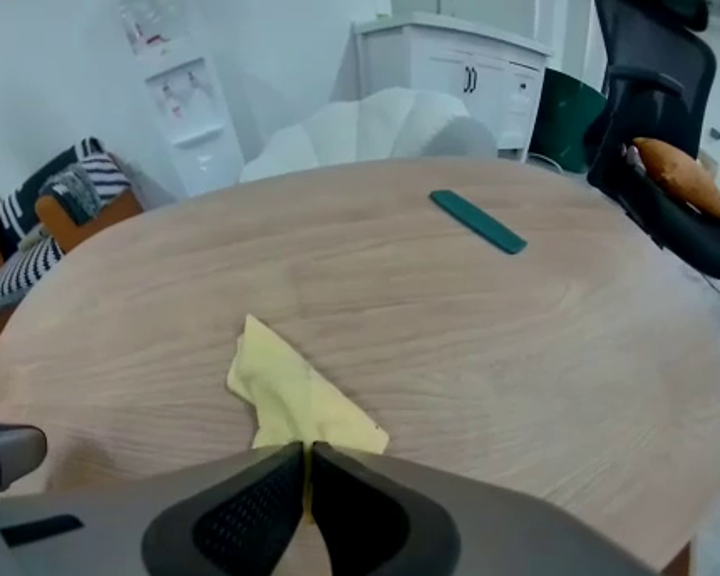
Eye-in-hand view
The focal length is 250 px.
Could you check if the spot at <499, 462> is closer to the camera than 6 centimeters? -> nope
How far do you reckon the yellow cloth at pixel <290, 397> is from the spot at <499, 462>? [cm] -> roughly 11.4 centimeters
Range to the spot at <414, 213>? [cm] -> roughly 25.9 centimeters
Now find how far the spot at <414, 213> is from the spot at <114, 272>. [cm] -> roughly 35.0 centimeters
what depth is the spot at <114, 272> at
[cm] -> roughly 21.9 centimeters
